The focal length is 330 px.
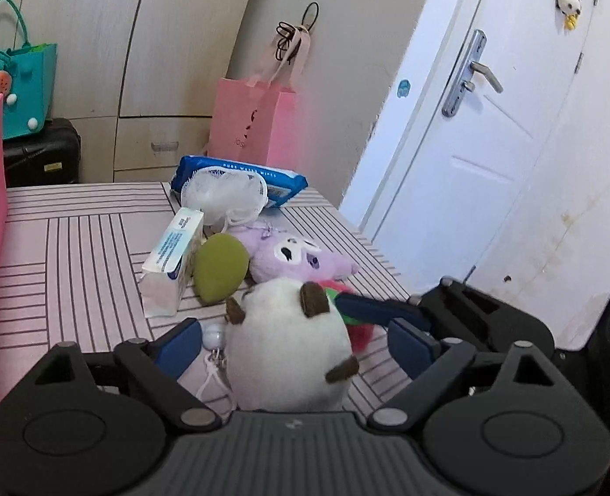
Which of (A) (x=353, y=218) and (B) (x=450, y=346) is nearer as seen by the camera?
(B) (x=450, y=346)

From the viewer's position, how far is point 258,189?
0.849 ft

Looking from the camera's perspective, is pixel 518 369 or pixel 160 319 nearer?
pixel 518 369

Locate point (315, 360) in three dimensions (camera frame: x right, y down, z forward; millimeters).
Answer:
(5, 52, 146)

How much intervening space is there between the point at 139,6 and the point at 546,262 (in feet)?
5.717

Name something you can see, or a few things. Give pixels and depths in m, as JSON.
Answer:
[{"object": "striped table", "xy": [82, 256], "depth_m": 0.214}, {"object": "white plush", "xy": [288, 352], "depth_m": 0.143}]

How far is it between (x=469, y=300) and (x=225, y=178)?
0.201 meters

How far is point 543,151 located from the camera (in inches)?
42.03

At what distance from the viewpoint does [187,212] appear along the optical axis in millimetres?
242

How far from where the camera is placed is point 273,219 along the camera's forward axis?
1.190 ft

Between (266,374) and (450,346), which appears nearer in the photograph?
(450,346)

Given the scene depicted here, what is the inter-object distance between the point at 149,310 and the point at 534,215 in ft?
4.808

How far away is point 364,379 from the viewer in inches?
8.85

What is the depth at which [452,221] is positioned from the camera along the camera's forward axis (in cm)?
96.8

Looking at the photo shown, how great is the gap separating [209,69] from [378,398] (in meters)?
1.056

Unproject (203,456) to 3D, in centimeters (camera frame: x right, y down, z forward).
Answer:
(-1.7, 3.5, 4.5)

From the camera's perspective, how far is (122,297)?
204 mm

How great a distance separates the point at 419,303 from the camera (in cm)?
17.9
